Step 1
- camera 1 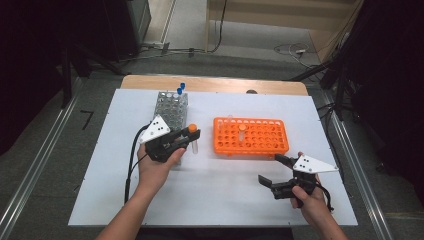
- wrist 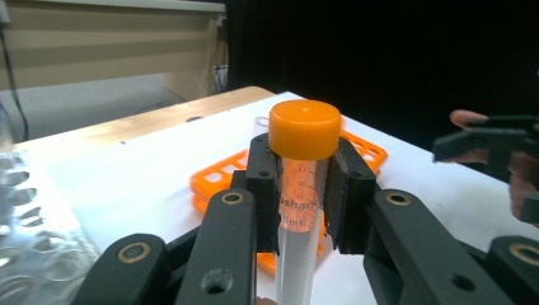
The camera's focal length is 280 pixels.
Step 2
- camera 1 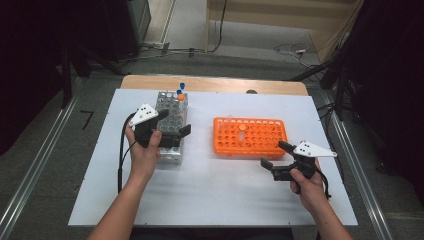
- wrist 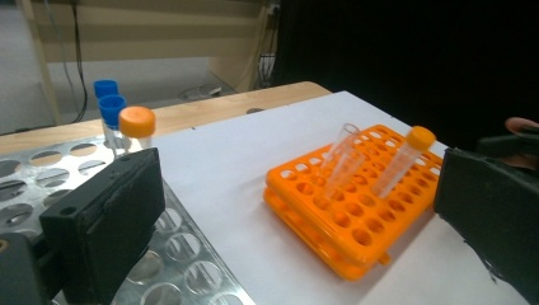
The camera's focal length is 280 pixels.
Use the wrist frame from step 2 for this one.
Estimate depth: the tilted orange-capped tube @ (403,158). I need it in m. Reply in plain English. The range from the camera to the tilted orange-capped tube @ (403,158) is 0.243 meters.
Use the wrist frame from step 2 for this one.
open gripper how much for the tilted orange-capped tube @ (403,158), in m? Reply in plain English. The true width of the tilted orange-capped tube @ (403,158) is 0.017 meters.
